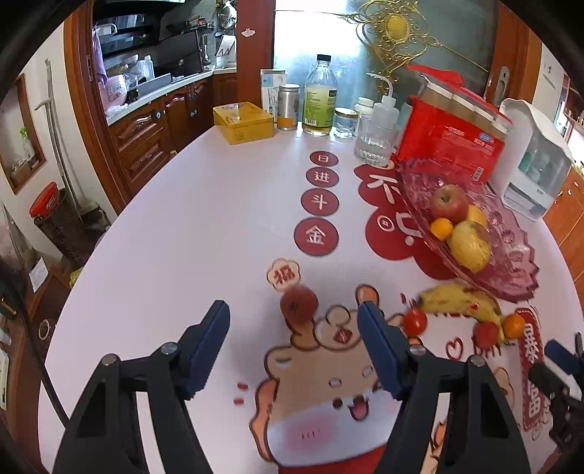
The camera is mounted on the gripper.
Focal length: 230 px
What margin of depth does the spot at column 157, row 296 have over the spot at column 231, row 404? Reply in plain English. -> 58 millimetres, approximately.
What's the depth of the spot at column 272, row 165 in this frame? Reply in plain English. -> Approximately 375 millimetres.
Find the distance between the spot at column 220, row 268 and the camera. Reply in plain English. -> The depth is 237 millimetres.
Check whether the spot at column 374, row 286 lies at a greater depth than the spot at column 178, row 148. Reply YES or NO. -> NO
Is the spot at column 455, row 210 less than 600 millimetres out from the lens? Reply YES or NO. -> YES
Measure the spot at column 374, row 286 to the spot at column 178, row 148, straight line. Reply in plain English. -> My estimate is 1624 millimetres.
